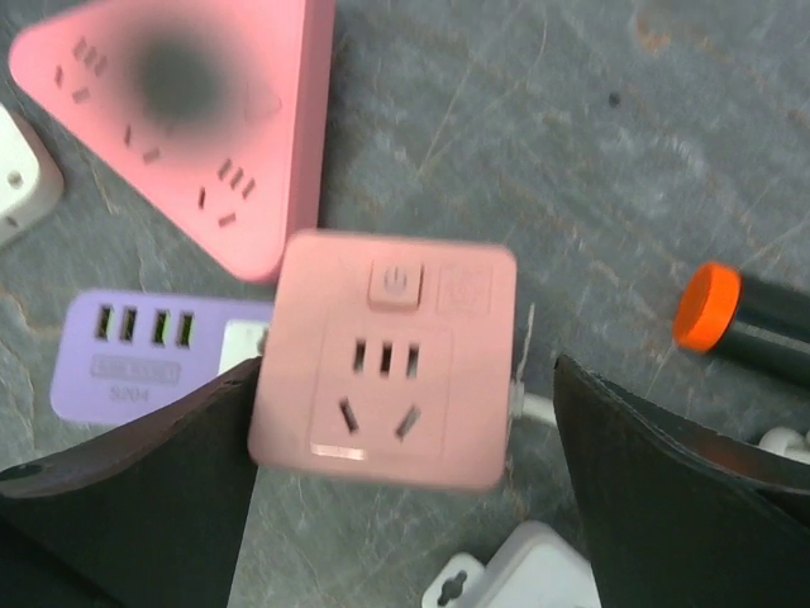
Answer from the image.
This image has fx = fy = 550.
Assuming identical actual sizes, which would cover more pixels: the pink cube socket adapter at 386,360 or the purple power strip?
The pink cube socket adapter

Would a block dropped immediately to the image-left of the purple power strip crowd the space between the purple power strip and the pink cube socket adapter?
No

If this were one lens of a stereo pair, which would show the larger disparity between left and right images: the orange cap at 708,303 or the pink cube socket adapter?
The pink cube socket adapter

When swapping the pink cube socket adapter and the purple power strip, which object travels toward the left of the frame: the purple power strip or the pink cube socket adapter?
The pink cube socket adapter

